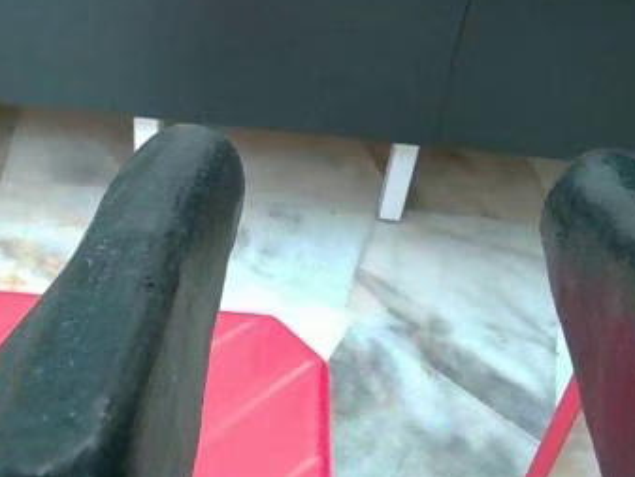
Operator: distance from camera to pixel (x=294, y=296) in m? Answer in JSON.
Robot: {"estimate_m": 1.100}
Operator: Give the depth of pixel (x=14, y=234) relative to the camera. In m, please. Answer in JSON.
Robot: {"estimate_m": 1.116}
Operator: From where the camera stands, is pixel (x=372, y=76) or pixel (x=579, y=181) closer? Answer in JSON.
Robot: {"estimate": "pixel (x=579, y=181)"}
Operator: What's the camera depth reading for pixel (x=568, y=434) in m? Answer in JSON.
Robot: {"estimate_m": 0.417}
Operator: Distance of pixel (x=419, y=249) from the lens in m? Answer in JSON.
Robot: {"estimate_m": 1.191}
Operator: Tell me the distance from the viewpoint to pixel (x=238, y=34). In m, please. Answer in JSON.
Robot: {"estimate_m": 0.928}
